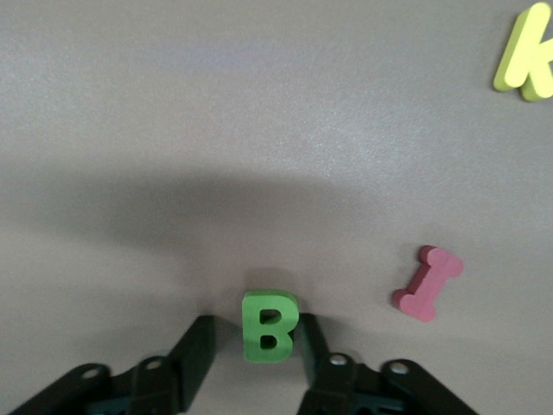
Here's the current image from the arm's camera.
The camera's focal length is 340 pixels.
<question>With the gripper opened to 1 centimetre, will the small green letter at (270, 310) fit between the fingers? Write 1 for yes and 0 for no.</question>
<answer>0</answer>
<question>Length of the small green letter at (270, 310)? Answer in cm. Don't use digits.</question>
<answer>three centimetres</answer>
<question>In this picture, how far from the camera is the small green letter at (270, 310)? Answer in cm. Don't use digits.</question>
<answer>fifteen centimetres</answer>
